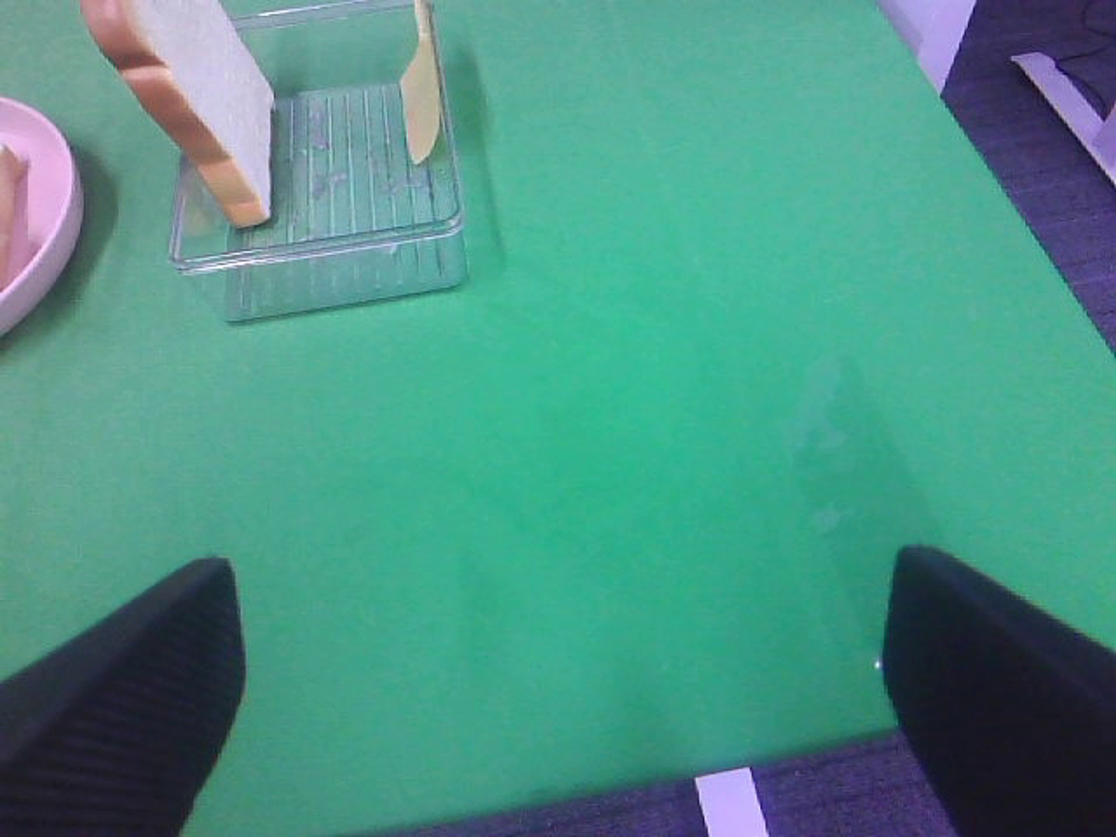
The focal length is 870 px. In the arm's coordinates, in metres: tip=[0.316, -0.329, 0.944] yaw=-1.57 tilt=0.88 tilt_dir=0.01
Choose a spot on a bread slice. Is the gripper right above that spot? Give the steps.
Bread slice: at (176, 51)
Going straight down, the gripper lands at: (554, 774)
Error right in the picture ≈ -0.166 m
Error up in the picture ≈ 0.291 m
Picture right, in the arm's axes = (cos(yaw), sin(yaw)) = (cos(-1.57), sin(-1.57)) = (0.001, -1.000)
Picture up, in the arm's axes = (-sin(yaw), cos(yaw)) = (1.000, 0.001)
Move = error right × picture right + error up × picture up = -0.166 × (0.001, -1.000) + 0.291 × (1.000, 0.001) = (0.291, 0.166) m
Target = tip + move = (0.316, -0.329) + (0.291, 0.166) = (0.607, -0.163) m
Distance to move = √(0.291² + 0.166²) = 0.335 m
Lined up (within 0.02 m)? 0.335 ≥ 0.02, so no
